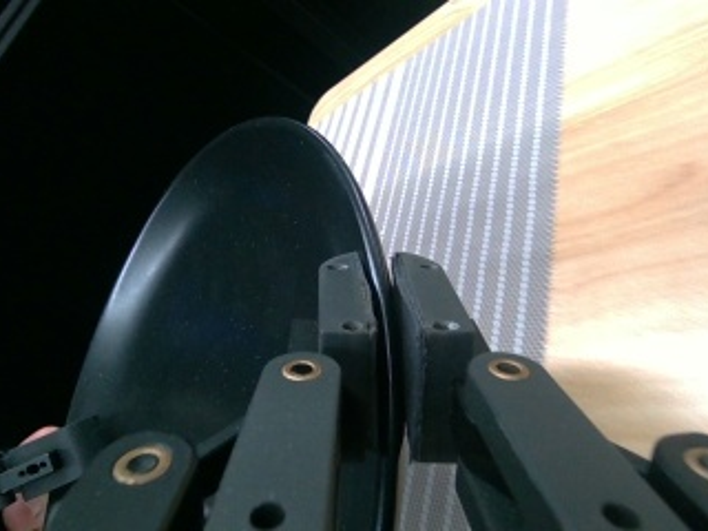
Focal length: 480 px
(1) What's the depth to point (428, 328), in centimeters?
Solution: 7.7 centimeters.
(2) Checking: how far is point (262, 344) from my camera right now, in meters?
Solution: Depth: 0.168 meters.
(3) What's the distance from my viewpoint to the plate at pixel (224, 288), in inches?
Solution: Around 7.6 inches.
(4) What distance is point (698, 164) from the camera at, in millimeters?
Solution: I'd estimate 191 millimeters.
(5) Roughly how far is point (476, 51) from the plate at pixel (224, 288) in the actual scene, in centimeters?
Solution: Approximately 26.5 centimeters.
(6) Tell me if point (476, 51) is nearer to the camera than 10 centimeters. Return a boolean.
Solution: false
